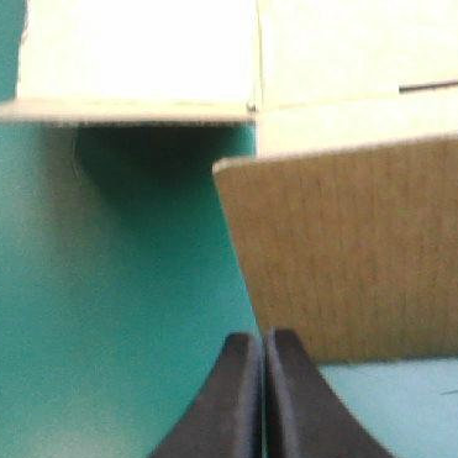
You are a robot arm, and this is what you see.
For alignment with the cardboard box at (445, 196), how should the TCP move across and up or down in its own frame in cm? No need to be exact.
Right 5cm / up 2cm
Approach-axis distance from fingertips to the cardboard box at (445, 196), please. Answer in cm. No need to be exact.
5cm
